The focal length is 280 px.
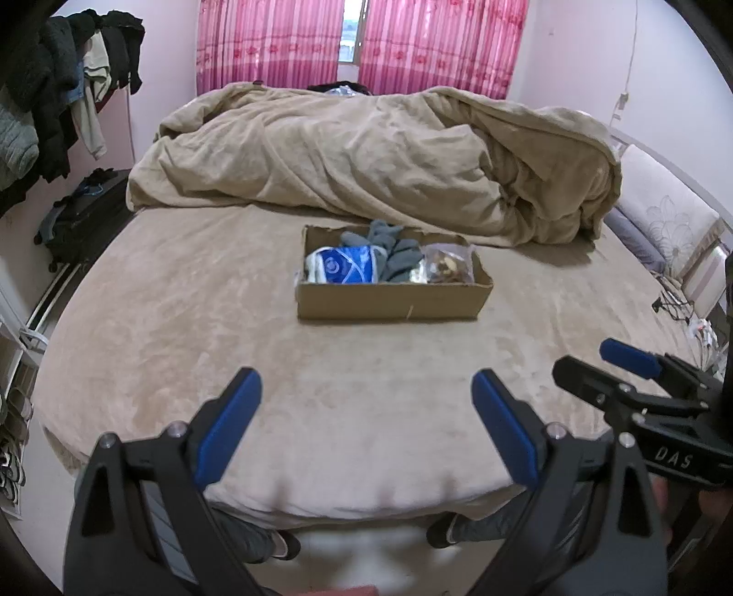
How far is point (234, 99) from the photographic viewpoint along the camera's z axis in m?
0.557

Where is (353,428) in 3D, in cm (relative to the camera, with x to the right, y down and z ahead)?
(-1.0, 13.6, 26.8)

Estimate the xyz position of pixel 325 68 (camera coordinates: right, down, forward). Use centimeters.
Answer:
(-35.0, -208.0, 192.7)

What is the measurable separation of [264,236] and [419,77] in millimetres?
2613

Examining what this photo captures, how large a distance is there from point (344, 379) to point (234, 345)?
137 millimetres

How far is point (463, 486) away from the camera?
242 mm

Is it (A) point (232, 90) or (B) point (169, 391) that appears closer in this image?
(B) point (169, 391)

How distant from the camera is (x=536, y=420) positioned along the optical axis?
7.4cm

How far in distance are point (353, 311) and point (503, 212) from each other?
430 mm

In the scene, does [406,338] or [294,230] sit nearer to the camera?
[406,338]

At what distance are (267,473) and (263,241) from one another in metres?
0.366

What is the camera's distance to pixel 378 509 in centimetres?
22.9

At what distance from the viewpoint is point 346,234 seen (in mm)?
371

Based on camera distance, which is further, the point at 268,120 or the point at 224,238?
the point at 268,120

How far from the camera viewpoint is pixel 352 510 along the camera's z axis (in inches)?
8.85

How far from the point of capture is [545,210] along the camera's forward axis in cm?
52.6

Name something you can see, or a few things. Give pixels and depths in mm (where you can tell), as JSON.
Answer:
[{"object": "headboard", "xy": [669, 229]}, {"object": "clear snack bag", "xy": [447, 263]}, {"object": "shallow cardboard box", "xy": [389, 305], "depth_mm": 346}, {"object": "crumpled beige duvet", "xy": [366, 151], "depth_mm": 483}, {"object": "dark suitcase", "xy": [86, 221]}, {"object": "bed", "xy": [183, 344], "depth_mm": 294}]

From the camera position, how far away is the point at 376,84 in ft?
6.850
